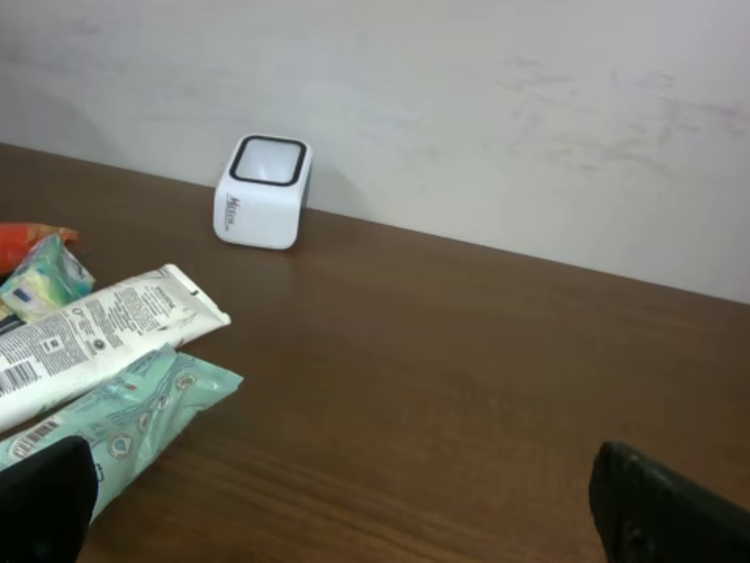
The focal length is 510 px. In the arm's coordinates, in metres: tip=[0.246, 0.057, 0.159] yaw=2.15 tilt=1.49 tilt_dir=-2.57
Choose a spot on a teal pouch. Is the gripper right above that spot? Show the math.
Teal pouch: pixel (102, 415)
Going straight down, the gripper lands: below the image
Gap right in the image: about -0.119 m
Gap up in the image: about 0.141 m
Image right, in the arm's axes = (cos(yaw), sin(yaw)) = (cos(2.15), sin(2.15)) = (-0.547, 0.837)
Image up, in the arm's axes = (-sin(yaw), cos(yaw)) = (-0.837, -0.547)
Move = gap right * image right + gap up * image up = -0.119 * (-0.547, 0.837) + 0.141 * (-0.837, -0.547) = (-0.053, -0.177) m
Target = tip + move = (0.246, 0.057) + (-0.053, -0.177) = (0.193, -0.120) m
Distance to move = sqrt((-0.053)^2 + (-0.177)^2) = 0.185 m
Lined up (within 0.02 m)? 0.185 >= 0.02, so no
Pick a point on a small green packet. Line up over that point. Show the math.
Small green packet: pixel (44, 269)
Going straight down, the gripper lands: below the image
Gap right in the image: about -0.210 m
Gap up in the image: about 0.260 m
Image right, in the arm's axes = (cos(yaw), sin(yaw)) = (cos(2.15), sin(2.15)) = (-0.547, 0.837)
Image up, in the arm's axes = (-sin(yaw), cos(yaw)) = (-0.837, -0.547)
Move = gap right * image right + gap up * image up = -0.210 * (-0.547, 0.837) + 0.260 * (-0.837, -0.547) = (-0.103, -0.318) m
Target = tip + move = (0.246, 0.057) + (-0.103, -0.318) = (0.143, -0.261) m
Distance to move = sqrt((-0.103)^2 + (-0.318)^2) = 0.334 m
Already lined up (within 0.02 m)? 0.334 >= 0.02, so no
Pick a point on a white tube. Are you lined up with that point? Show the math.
White tube: pixel (49, 360)
Going straight down, the gripper lands: below the image
Gap right in the image: about -0.165 m
Gap up in the image: about 0.176 m
Image right, in the arm's axes = (cos(yaw), sin(yaw)) = (cos(2.15), sin(2.15)) = (-0.547, 0.837)
Image up, in the arm's axes = (-sin(yaw), cos(yaw)) = (-0.837, -0.547)
Move = gap right * image right + gap up * image up = -0.165 * (-0.547, 0.837) + 0.176 * (-0.837, -0.547) = (-0.057, -0.234) m
Target = tip + move = (0.246, 0.057) + (-0.057, -0.234) = (0.189, -0.177) m
Distance to move = sqrt((-0.057)^2 + (-0.234)^2) = 0.241 m
Lined up (within 0.02 m)? 0.241 >= 0.02, so no
